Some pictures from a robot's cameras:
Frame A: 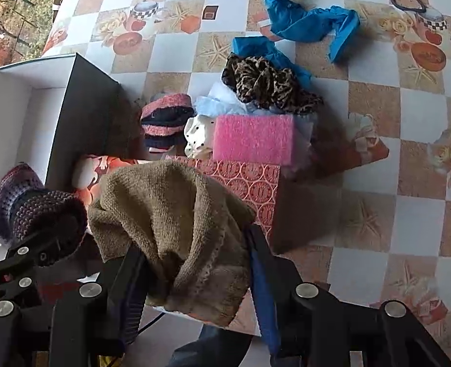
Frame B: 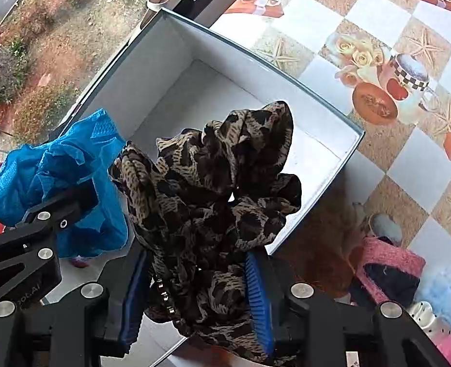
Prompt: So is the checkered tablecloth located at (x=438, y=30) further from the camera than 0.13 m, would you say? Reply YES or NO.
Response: YES

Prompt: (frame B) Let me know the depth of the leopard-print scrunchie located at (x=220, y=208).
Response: Around 0.100 m.

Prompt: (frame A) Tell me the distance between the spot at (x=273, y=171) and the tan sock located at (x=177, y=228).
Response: The distance is about 0.092 m.

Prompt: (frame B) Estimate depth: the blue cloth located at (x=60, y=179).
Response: Depth: 0.153 m.

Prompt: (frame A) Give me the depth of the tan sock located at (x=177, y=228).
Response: 0.104 m or so.

